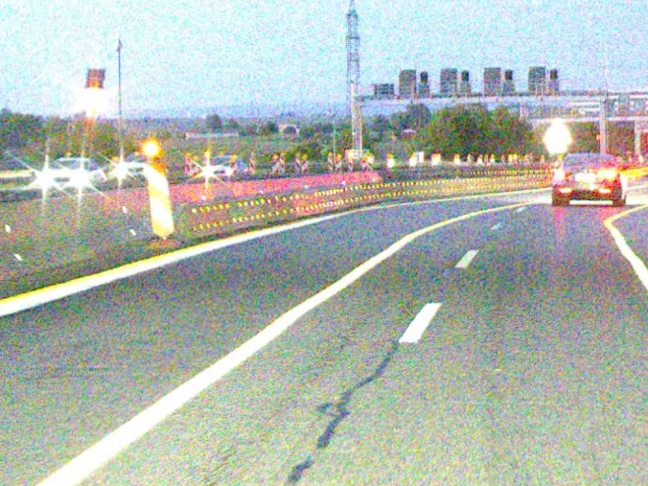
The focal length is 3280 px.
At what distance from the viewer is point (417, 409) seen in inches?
732

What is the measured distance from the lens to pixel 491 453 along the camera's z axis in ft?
52.0

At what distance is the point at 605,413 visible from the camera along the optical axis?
18176 millimetres

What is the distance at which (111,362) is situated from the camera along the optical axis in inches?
872

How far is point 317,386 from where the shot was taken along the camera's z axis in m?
20.3

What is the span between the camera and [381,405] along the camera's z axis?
741 inches

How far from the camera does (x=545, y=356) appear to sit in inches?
916

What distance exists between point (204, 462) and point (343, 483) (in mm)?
1133

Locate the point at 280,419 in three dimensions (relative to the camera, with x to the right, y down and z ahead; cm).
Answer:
(-24, 95, 1793)

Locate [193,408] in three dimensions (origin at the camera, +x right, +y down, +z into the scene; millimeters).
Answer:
(-734, 925, 18592)

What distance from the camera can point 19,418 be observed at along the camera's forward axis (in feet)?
58.2

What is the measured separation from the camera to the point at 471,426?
17.4 m

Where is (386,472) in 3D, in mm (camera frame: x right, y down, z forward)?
(288, 1039, 15045)
